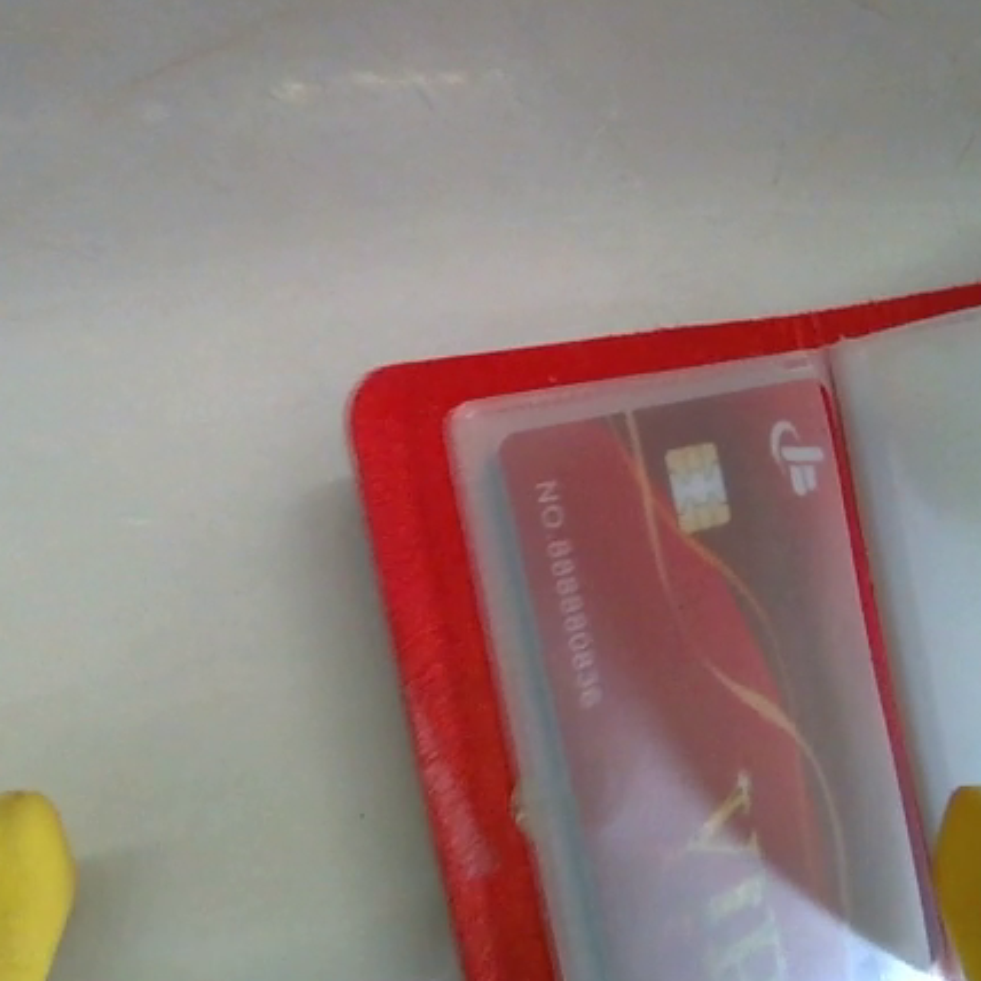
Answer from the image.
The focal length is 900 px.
From this vantage point, how far off is the red credit card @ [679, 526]? A rough figure will do.
115 millimeters

Where's the red credit card relative to the claw, left or right?
right

From the hand camera, give the red credit card's vertical offset from the gripper centerline. A rough figure will do.
19 millimeters up

